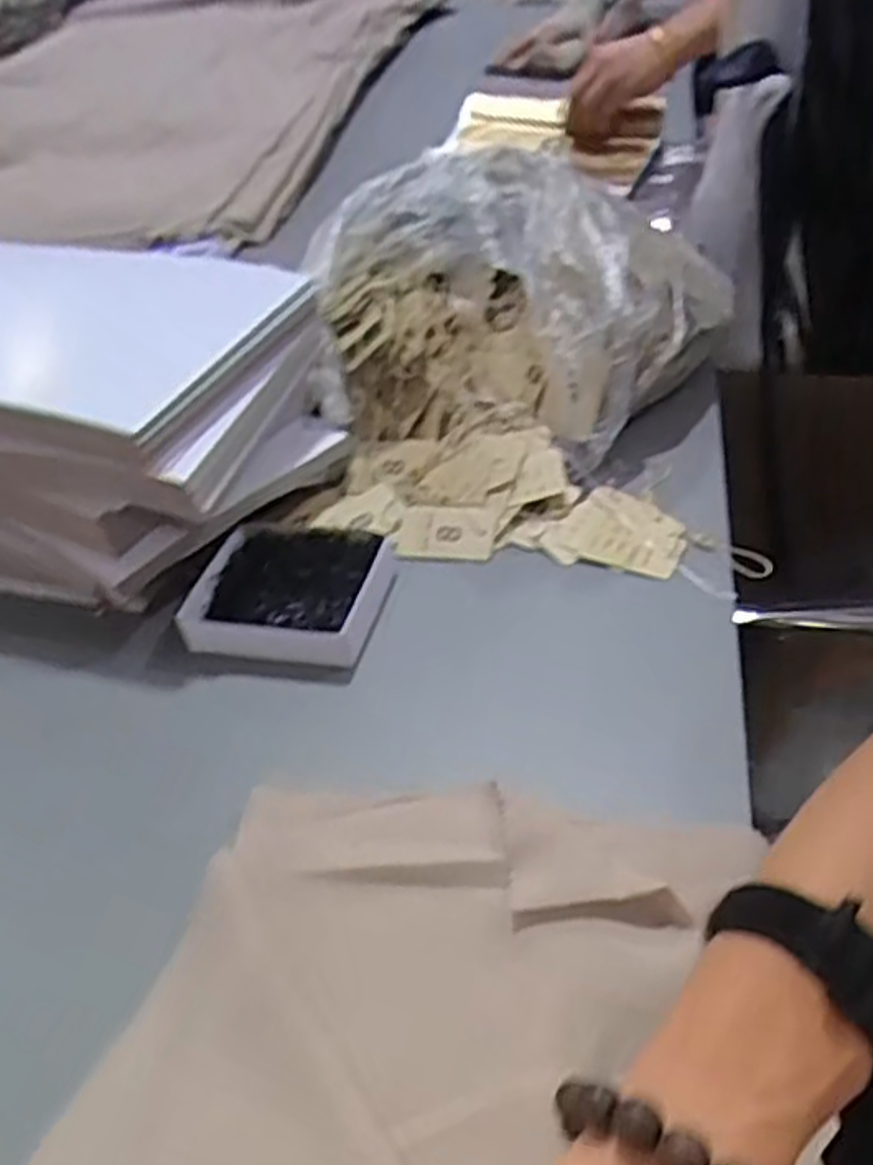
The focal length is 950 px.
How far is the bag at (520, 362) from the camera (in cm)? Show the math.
Endpoints: (490, 146), (490, 557)
Physical size ≈ 29.7 cm
Size in pixels = 557 - 146 = 411 px
Distance = focal length * physical size / size in pixels = 950 * 29.7 / 411 = 68.6 cm
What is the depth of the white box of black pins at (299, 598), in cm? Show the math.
Endpoints: (180, 605), (384, 604)
Physical size ≈ 12.8 cm
Size in pixels = sqrt((384 - 180)^2 + (605 - 604)^2) = 204 px
Distance = focal length * physical size / size in pixels = 950 * 12.8 / 204 = 59.6 cm
